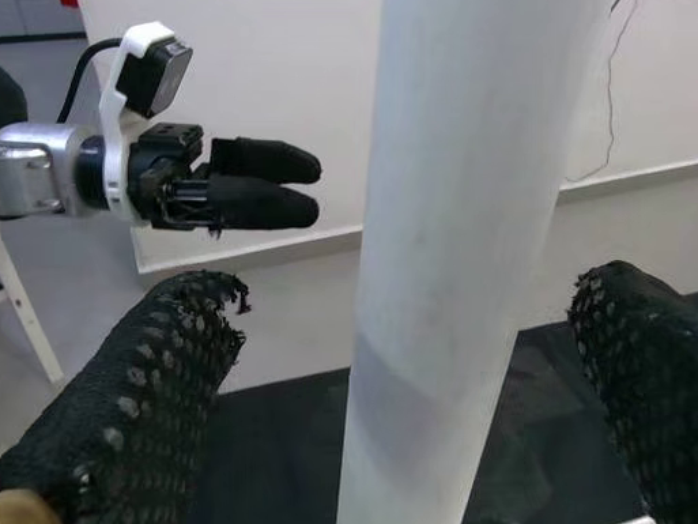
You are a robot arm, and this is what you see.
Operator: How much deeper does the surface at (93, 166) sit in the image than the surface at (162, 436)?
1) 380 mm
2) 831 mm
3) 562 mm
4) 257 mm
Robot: 4
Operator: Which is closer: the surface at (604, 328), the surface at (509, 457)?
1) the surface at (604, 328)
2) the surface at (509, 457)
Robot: 1
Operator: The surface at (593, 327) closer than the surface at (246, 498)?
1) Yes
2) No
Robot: 1
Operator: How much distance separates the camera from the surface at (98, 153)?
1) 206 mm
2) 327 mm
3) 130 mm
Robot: 2
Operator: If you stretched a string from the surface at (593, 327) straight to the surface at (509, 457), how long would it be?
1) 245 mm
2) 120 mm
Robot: 1
